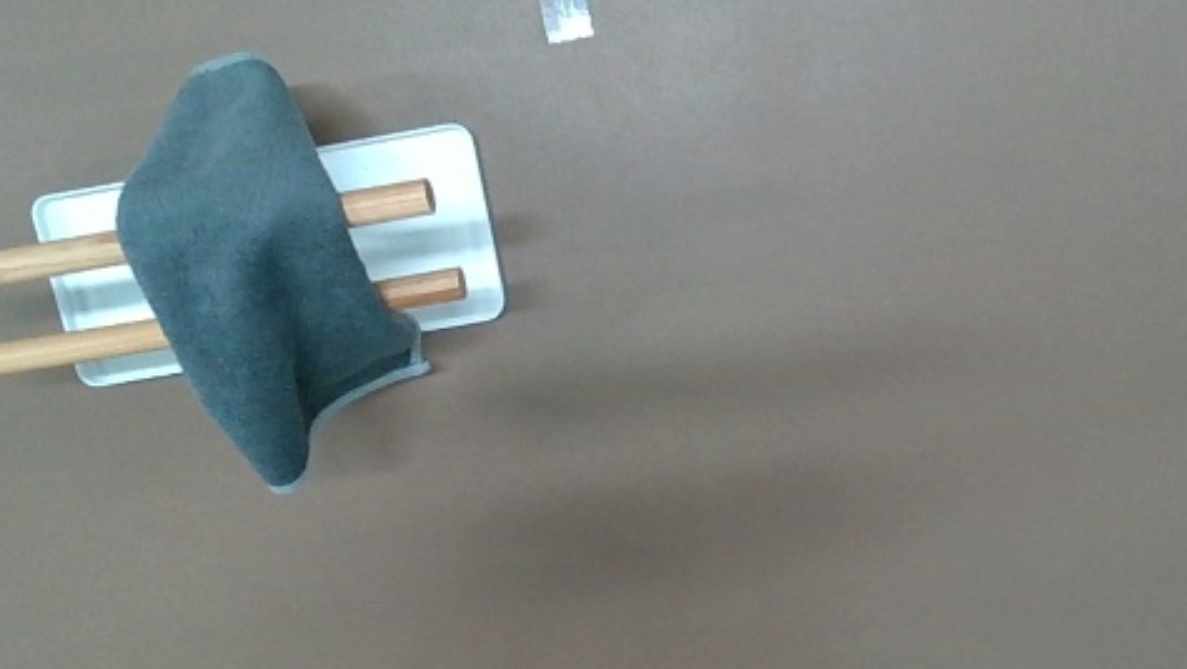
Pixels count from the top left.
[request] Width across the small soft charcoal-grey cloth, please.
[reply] Approximately 8.3 centimeters
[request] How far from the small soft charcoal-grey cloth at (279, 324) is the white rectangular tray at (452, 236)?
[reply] Approximately 13.5 centimeters
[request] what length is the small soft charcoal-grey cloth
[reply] Approximately 15.4 centimeters
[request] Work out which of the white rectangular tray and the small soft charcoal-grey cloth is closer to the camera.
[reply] The small soft charcoal-grey cloth
